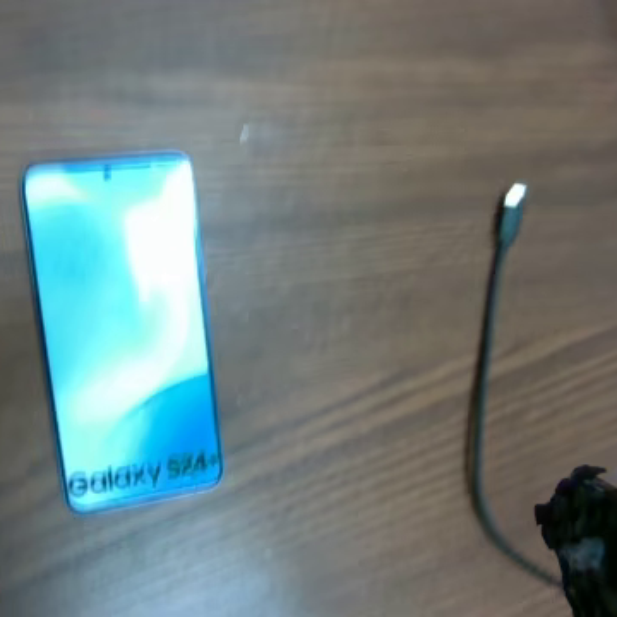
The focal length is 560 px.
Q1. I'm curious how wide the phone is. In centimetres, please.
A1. The real width of the phone is roughly 7.5cm.

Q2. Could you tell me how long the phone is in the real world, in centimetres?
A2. The actual length of the phone is close to 15.9cm.

